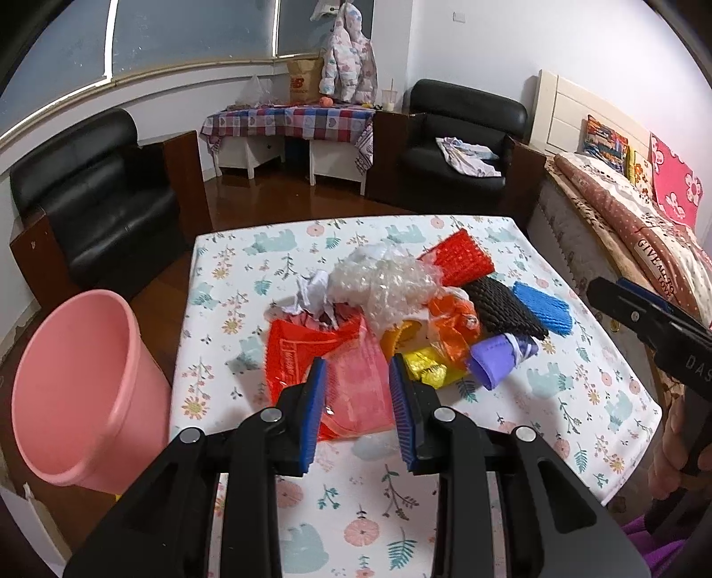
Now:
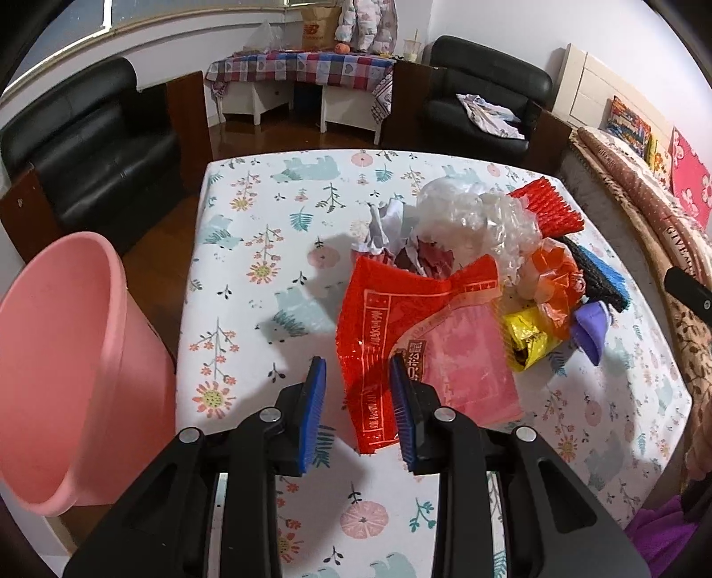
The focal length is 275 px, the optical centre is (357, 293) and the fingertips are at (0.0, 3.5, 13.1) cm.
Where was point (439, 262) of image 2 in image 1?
[350, 316]
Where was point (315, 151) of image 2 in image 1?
[278, 225]
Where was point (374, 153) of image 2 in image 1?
[326, 223]
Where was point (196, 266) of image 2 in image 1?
[187, 320]
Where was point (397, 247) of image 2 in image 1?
[319, 306]
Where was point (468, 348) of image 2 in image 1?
[363, 378]
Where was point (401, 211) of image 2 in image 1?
[326, 279]
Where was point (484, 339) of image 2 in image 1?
[377, 371]
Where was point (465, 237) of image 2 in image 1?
[360, 297]
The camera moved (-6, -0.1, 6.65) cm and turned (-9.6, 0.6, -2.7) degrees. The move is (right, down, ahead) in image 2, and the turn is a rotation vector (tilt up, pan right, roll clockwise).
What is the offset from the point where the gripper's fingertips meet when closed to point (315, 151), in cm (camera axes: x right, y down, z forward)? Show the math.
Match in image 1: (278, 225)
Lens distortion: noticeable, but triangulation still works here
Without the rotation = (278, 225) rotated by (9.6, -0.6, 2.7) degrees = (275, 169)
Disparity in x = 275 − 315 = -40 px
Pixels from centre = 275 − 357 = -82 px
Depth = (focal length × move right − pixels from centre × move ahead) ÷ disparity = (275 × (-6) − (-82) × 6.65) ÷ (-40) = (-1650 − (-545.3)) ÷ (-40) = -1104.7 ÷ (-40) = 27.6 cm
Right of the camera ≈ -4.7 cm
Down from the camera ≈ -15.9 cm
From the fingertips = (right, down, depth) − fingertips = (-4.7, -15.9, 27.6) − (0.0, 3.5, 13.1) = (-4.7, -19.4, 14.5) cm
Between the fingers? no
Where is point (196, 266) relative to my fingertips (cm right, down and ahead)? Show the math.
Match in image 1: (187, 320)
Lens distortion: too large to triangulate
Depth ≈ 16.8 cm
Right of the camera ≈ -11.3 cm
Down from the camera ≈ -1.9 cm
From the fingertips = (right, down, depth) − fingertips = (-11.3, -1.9, 16.8) − (0.0, 3.5, 13.1) = (-11.3, -5.4, 3.7) cm
Between the fingers? no
